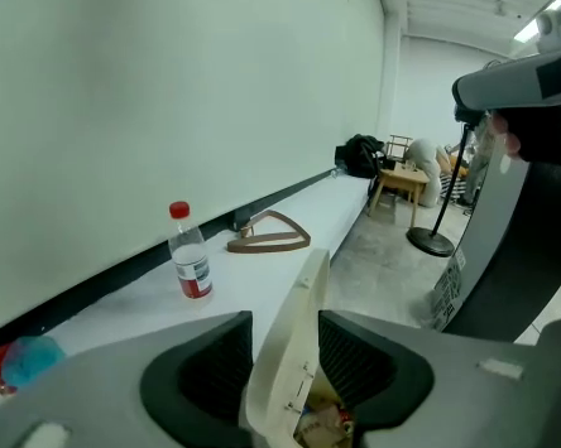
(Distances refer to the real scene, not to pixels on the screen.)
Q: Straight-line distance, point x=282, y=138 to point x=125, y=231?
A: 56.0 cm
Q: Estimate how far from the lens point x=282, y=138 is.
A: 64.8 cm
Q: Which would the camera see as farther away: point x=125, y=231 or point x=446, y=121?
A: point x=446, y=121
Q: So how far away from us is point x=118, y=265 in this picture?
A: 37.2 cm
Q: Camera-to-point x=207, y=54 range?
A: 31.2 cm
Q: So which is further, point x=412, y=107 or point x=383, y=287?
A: point x=412, y=107
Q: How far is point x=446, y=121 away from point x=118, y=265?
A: 416.9 cm
